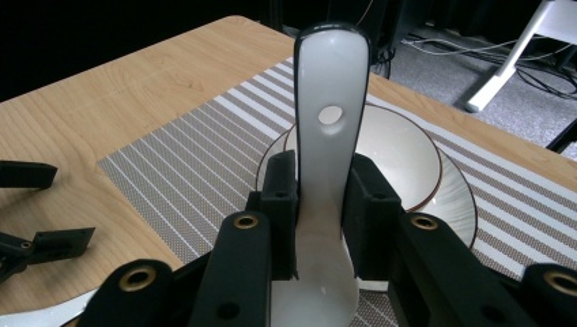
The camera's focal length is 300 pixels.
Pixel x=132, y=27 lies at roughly 94 cm from the camera.
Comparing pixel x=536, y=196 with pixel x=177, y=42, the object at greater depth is pixel x=177, y=42.
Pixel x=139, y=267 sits 6 cm from the camera.
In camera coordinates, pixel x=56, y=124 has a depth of 35 cm.
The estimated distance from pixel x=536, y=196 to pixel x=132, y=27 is 109 cm.
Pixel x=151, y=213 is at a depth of 27 cm.
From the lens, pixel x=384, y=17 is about 157 cm away.
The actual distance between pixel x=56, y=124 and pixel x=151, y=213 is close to 19 cm.
